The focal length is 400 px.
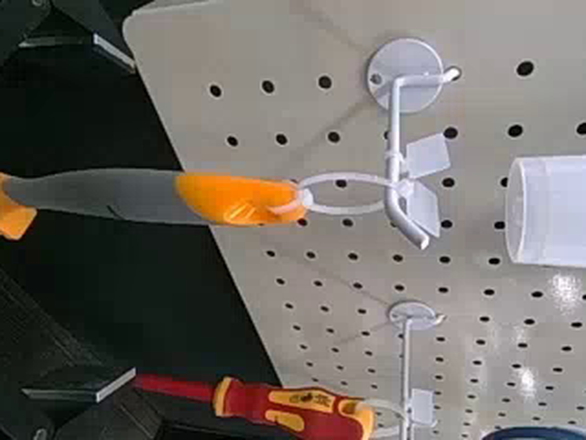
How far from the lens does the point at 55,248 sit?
37.1 centimetres

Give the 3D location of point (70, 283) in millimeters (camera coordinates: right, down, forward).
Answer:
(-215, 62, 405)

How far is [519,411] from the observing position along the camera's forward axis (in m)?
0.33

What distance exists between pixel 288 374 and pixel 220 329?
0.08m

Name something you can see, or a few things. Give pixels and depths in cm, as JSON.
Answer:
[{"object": "hook", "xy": [396, 127], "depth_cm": 14.1}, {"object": "pegboard", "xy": [542, 330], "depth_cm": 25.7}]

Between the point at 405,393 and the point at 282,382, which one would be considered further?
the point at 282,382

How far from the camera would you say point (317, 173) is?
222 millimetres

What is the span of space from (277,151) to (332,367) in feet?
0.74

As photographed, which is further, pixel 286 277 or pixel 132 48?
pixel 286 277

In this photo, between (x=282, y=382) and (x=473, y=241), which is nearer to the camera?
(x=473, y=241)

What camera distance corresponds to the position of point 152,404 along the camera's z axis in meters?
0.61

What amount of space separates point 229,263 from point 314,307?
7.2 cm

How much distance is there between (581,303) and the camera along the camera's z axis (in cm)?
23.2

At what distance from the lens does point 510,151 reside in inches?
7.17

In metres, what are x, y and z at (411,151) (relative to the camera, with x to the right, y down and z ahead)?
(0.039, -0.023, 0.128)

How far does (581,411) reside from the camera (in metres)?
0.31

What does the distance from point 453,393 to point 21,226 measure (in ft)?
1.11

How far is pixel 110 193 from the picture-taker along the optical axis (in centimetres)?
14.5
